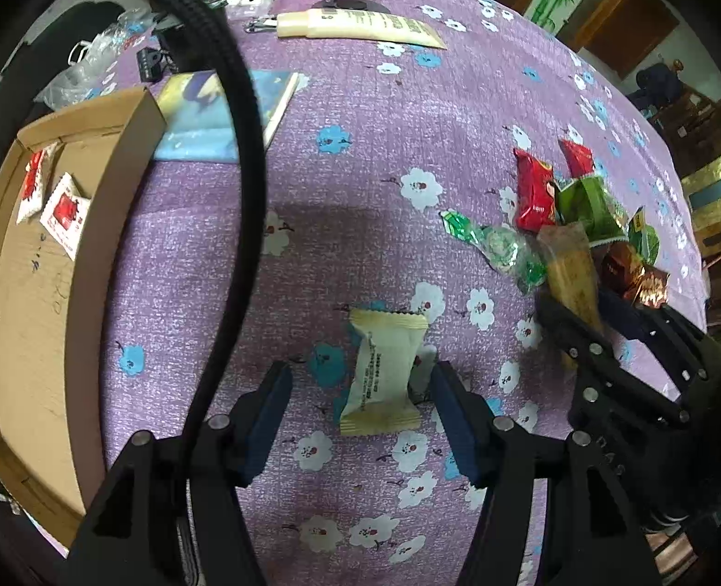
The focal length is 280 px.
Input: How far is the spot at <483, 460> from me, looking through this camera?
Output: 64 mm
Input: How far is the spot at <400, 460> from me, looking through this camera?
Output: 115 mm
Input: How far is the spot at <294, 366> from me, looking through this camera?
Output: 119 mm
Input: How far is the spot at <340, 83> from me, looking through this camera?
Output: 148 mm
